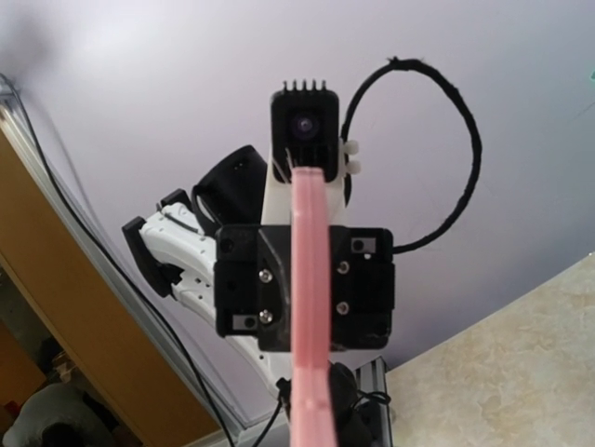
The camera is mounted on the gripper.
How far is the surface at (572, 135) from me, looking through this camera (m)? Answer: 0.646 meters
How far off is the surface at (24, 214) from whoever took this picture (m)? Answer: 1.335 meters
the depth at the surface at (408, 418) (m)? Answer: 0.585 meters
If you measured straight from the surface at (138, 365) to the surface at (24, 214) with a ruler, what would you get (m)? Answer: 0.603 meters
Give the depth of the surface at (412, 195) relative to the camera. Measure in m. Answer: 0.691 meters
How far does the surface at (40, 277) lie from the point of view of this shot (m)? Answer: 1.401 meters
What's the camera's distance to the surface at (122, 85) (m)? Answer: 0.665 meters
